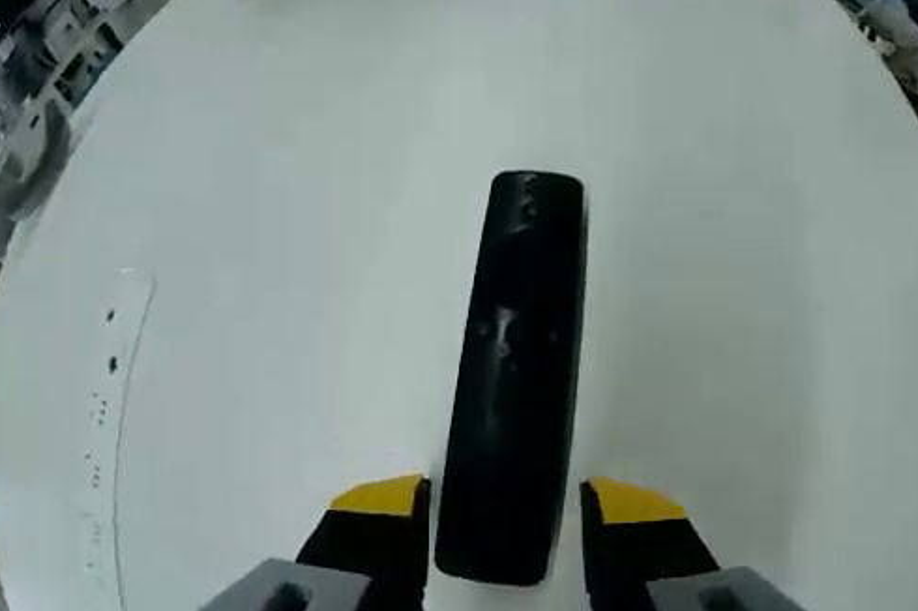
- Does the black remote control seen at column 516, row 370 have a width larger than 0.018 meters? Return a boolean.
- true
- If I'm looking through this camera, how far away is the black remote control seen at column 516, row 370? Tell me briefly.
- Maybe 0.127 meters.
